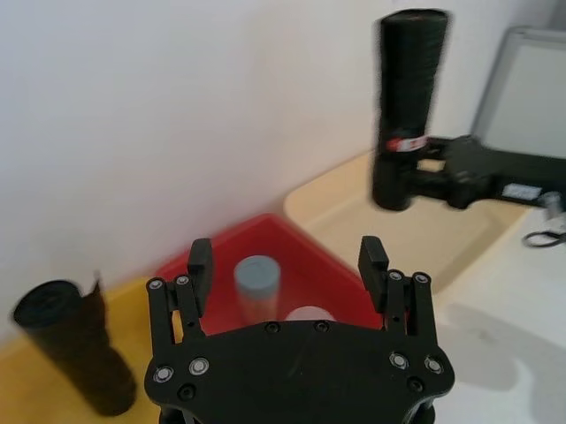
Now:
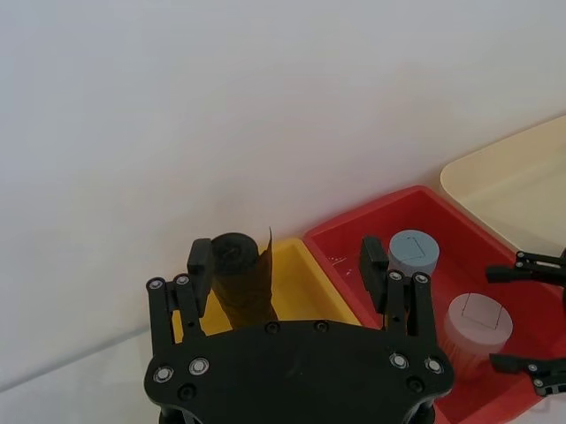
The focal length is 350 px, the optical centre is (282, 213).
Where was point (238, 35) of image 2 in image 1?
[28, 85]
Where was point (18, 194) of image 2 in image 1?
out of view
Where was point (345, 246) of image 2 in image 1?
hidden
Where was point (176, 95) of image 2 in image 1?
out of view
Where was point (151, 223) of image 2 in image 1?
out of view
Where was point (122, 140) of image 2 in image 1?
out of view
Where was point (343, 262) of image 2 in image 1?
hidden
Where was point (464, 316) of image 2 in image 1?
hidden
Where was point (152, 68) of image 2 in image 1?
out of view
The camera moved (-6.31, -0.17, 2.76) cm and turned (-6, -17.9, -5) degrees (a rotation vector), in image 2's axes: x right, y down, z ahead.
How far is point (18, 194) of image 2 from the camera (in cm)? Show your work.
In image 1: out of view, so can't triangulate
Estimated depth ≈ 26.5 cm
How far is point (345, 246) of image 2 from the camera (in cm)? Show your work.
In image 1: hidden, so can't triangulate
Estimated depth ≈ 44.7 cm
